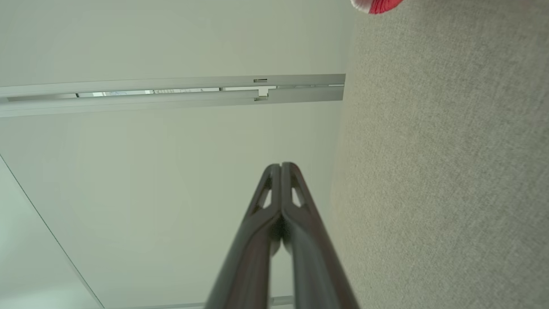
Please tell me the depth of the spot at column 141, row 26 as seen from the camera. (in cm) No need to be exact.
63 centimetres
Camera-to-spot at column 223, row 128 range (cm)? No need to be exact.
79 centimetres
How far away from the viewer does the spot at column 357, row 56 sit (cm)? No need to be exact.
34 centimetres
